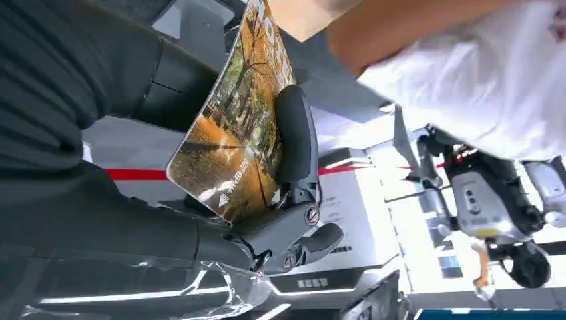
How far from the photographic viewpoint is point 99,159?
3.04 m

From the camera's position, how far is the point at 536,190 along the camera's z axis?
136.1 centimetres

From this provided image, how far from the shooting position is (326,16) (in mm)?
558

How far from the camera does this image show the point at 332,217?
6.22 m

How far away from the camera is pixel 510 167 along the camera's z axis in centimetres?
147.0
